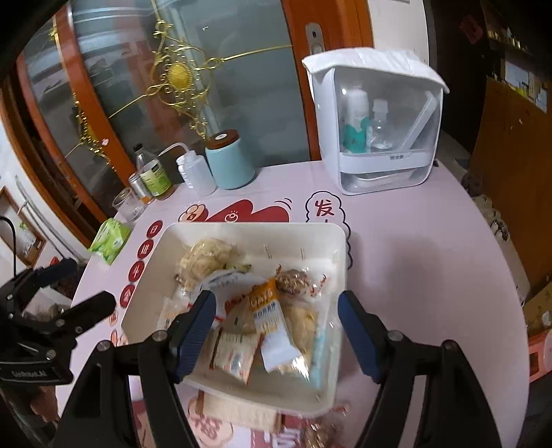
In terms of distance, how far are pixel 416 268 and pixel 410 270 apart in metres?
0.013

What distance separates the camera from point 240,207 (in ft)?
1.554

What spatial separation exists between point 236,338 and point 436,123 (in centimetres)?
51.1

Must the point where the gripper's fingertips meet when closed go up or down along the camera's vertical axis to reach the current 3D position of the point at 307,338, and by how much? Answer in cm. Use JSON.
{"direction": "down", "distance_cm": 8.8}

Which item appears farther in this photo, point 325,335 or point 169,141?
point 169,141

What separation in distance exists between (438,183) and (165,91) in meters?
0.745

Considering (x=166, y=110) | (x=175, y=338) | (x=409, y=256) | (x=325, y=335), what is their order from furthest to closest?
(x=166, y=110) > (x=409, y=256) > (x=325, y=335) > (x=175, y=338)

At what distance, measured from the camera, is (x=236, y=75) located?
39.4 cm

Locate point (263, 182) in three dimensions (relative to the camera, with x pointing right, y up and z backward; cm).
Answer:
(-3.2, 13.8, -51.8)

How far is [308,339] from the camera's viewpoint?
235 millimetres

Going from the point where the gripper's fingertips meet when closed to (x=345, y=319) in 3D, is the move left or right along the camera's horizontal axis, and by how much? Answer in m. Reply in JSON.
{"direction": "right", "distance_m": 0.034}

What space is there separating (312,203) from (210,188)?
0.272 m

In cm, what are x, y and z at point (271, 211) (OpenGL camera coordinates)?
(-1.1, 5.5, -44.6)

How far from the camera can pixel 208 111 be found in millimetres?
469

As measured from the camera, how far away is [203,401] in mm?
220

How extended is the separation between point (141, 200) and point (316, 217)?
21.63 inches

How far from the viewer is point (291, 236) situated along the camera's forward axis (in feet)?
1.031

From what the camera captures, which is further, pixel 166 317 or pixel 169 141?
pixel 169 141

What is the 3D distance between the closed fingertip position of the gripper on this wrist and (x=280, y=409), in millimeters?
131

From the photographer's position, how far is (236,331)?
260mm

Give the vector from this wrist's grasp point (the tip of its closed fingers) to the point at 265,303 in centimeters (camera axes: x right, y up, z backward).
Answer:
(-1.6, -5.1, -13.6)

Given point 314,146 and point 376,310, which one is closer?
point 376,310

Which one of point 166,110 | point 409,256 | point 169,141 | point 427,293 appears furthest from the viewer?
point 169,141

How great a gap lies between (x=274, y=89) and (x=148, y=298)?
52.6cm

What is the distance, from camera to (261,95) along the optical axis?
0.440m

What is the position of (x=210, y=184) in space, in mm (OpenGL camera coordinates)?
(-174, 139, -525)

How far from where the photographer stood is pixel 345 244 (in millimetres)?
253
